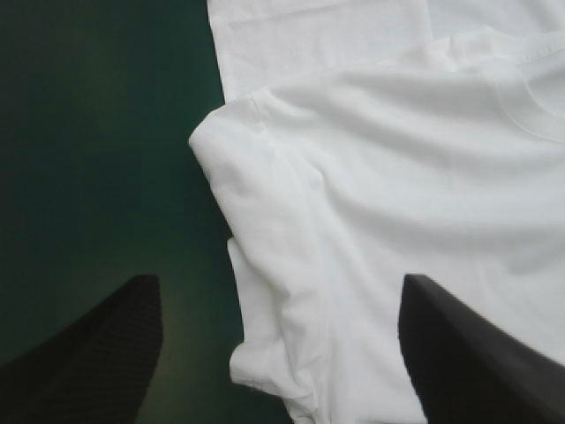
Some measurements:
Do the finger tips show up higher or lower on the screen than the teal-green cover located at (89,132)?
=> lower
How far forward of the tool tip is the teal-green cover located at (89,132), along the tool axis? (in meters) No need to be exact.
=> 0.24
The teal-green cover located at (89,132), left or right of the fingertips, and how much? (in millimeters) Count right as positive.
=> -148
